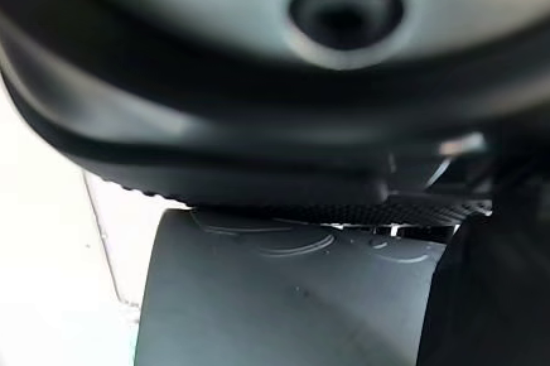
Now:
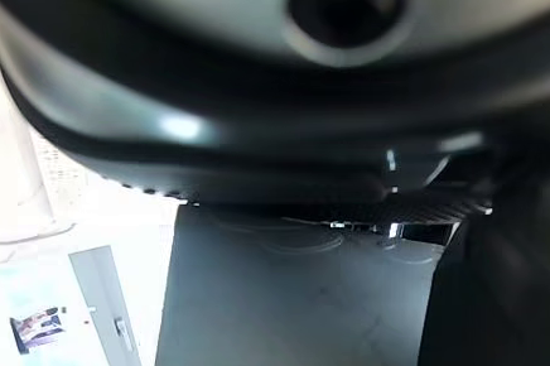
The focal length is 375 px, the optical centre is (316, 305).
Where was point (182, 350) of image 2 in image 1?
moved
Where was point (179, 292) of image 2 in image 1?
moved
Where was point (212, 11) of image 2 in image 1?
moved
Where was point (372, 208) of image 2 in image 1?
on the gripper
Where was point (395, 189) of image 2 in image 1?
on the gripper
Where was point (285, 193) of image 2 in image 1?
on the gripper
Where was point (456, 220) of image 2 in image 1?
on the gripper
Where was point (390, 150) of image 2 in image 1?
on the gripper
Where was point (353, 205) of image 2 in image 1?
on the gripper
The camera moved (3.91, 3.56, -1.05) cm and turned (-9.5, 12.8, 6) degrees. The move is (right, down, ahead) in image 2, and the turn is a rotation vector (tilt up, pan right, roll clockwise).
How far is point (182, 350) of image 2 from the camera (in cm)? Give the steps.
Match in image 1: it moved, so can't triangulate
Depth by eye ≈ 6.8 cm
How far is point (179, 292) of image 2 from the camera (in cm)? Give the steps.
Match in image 1: it moved, so can't triangulate
Depth by eye ≈ 6.8 cm
